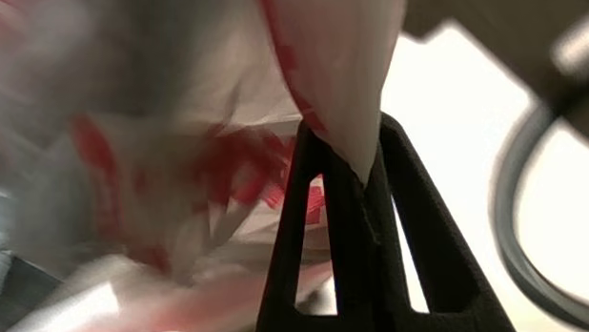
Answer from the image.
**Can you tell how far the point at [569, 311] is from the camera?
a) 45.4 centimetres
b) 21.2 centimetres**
a

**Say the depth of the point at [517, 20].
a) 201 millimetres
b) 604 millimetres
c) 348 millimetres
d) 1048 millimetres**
c

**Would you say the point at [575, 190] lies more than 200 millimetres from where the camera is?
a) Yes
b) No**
a

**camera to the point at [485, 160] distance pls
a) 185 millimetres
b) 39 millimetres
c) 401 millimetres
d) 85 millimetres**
c

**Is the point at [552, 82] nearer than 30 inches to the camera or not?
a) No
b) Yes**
b

